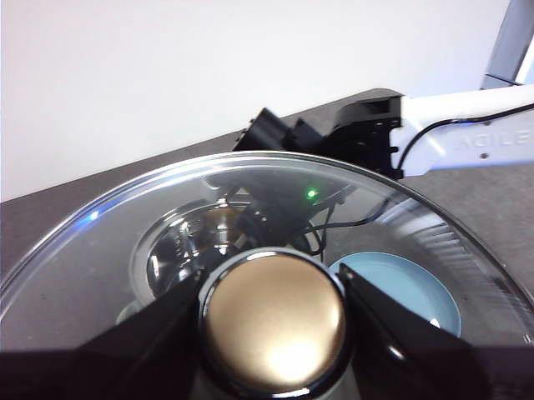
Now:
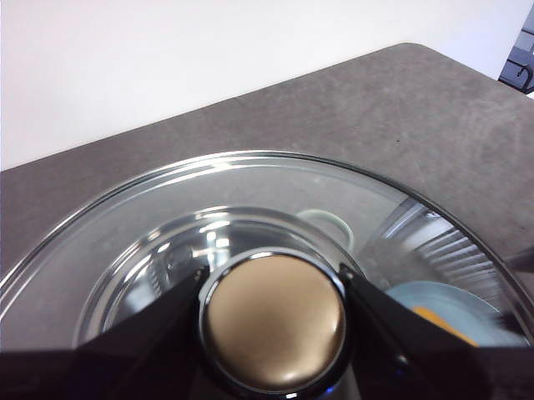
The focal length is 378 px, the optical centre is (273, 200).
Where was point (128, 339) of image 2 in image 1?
on the gripper
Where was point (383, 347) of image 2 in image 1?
on the gripper
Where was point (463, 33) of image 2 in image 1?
[429, 80]
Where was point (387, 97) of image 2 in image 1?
hidden
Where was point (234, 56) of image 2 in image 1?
[235, 99]
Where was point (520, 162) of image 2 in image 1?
[460, 174]
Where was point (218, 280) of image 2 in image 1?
moved
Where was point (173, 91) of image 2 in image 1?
[187, 126]
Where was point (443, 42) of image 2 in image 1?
[412, 88]
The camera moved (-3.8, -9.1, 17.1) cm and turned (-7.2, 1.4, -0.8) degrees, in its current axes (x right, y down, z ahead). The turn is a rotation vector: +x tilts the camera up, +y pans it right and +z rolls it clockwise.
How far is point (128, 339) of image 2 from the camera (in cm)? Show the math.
In image 1: it moves with the camera, so can't triangulate
Estimated depth ≈ 8.3 cm
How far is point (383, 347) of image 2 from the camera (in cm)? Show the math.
In image 1: it moves with the camera, so can't triangulate
Estimated depth ≈ 8.9 cm
